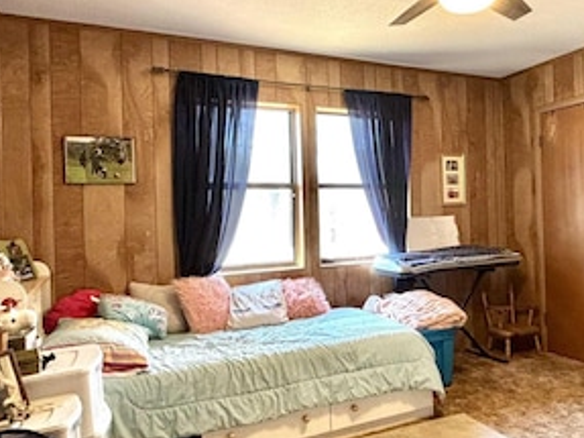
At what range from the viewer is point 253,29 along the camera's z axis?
12.5ft

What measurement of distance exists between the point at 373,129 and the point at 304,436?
99.1 inches

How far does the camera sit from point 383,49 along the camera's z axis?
4158 millimetres

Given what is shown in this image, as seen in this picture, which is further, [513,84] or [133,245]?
[513,84]

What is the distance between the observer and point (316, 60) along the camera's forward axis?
14.4 feet

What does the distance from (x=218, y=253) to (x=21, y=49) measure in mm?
1802

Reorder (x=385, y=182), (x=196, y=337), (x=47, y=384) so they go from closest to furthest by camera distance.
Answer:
(x=47, y=384), (x=196, y=337), (x=385, y=182)

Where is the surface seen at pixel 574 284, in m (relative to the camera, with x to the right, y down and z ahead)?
(2.42, 0.56, 4.21)

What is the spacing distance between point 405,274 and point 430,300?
1.14 feet

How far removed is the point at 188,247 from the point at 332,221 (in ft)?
3.91

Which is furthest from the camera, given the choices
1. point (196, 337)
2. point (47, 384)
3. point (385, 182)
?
point (385, 182)

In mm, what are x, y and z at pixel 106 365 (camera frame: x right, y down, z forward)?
(-834, 692, 2764)

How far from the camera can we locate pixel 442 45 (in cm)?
401

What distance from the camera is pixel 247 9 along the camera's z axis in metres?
3.42

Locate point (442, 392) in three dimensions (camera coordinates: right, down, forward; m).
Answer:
(0.97, 1.10, 3.29)

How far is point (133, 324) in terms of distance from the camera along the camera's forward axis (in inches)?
133

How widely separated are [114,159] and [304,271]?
158 cm

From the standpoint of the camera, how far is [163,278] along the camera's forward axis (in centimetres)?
405

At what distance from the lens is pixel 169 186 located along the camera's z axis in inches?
160

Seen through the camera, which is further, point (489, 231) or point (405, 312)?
point (489, 231)

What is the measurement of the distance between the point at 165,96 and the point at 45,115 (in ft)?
2.44

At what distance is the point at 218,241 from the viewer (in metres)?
4.10

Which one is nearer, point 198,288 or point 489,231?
point 198,288
